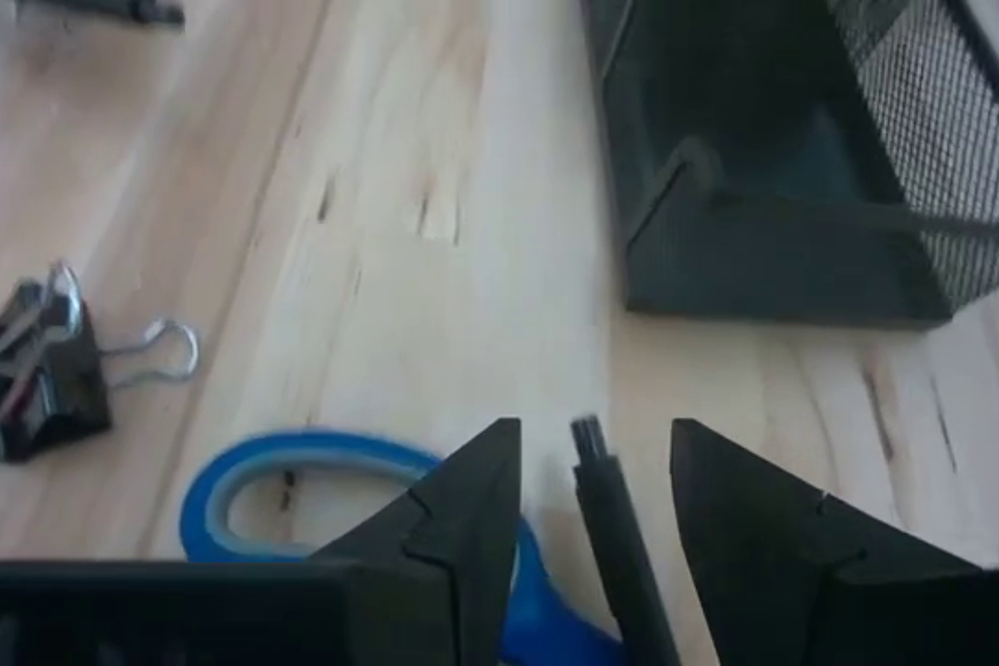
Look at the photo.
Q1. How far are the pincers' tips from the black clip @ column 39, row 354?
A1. 112mm.

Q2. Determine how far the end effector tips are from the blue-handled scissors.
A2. 41mm.

